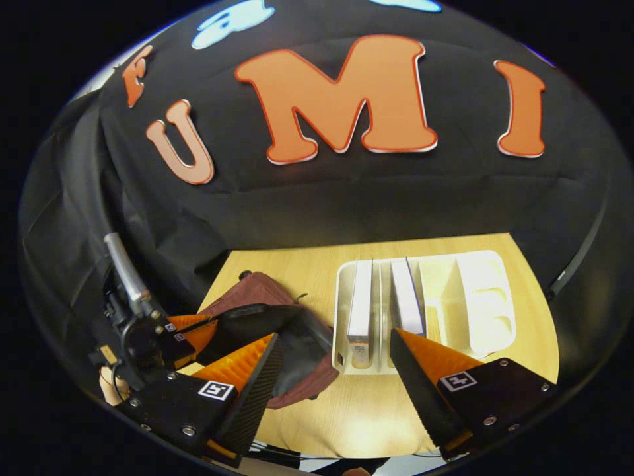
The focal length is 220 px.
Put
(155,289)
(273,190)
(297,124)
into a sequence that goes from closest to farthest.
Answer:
1. (297,124)
2. (273,190)
3. (155,289)

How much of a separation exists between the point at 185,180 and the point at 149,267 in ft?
1.978

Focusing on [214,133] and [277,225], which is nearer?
[214,133]

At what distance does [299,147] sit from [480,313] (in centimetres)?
53.3

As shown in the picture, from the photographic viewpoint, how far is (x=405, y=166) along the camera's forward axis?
1.420 ft

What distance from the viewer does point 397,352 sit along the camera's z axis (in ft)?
0.394

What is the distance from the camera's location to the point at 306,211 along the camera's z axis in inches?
23.73

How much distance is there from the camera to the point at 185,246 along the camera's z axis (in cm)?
83.0

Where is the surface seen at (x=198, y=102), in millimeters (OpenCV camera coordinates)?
(-286, -367, 343)

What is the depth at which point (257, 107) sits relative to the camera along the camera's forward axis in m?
0.355

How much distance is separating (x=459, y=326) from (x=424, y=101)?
0.511 m

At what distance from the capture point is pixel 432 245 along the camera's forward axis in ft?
2.022

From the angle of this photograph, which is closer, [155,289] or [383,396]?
[383,396]

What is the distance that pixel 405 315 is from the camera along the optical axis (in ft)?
0.879

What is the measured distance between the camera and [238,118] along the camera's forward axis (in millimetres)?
386

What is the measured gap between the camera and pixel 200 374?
0.077m

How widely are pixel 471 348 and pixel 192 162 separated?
0.825 meters

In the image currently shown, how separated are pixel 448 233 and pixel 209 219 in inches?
32.35

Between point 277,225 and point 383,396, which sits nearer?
point 383,396

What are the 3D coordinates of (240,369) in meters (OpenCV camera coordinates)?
(-0.042, 0.080, 0.089)

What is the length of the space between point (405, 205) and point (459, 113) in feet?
1.034

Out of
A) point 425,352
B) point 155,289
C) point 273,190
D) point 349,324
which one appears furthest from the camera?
point 155,289

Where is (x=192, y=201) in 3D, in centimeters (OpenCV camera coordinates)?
(-43.6, -14.7, 64.2)
